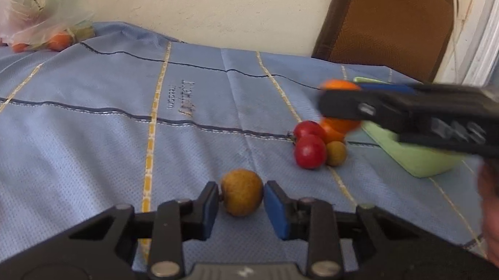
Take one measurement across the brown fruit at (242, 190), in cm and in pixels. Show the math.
Actual span: about 2.8 cm
Edges: (239, 168), (246, 216)
Span in pixels = sqrt((246 - 239)^2 + (216 - 168)^2) = 49 px
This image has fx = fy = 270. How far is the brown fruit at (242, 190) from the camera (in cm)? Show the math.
Depth = focal length * actual span / span in pixels = 270 * 2.8 / 49 = 15.4 cm
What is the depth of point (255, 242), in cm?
15.7
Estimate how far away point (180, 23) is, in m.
0.452
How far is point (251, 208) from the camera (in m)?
0.151
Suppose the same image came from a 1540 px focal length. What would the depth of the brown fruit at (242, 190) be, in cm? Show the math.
Depth = focal length * actual span / span in pixels = 1540 * 2.8 / 49 = 88.0 cm
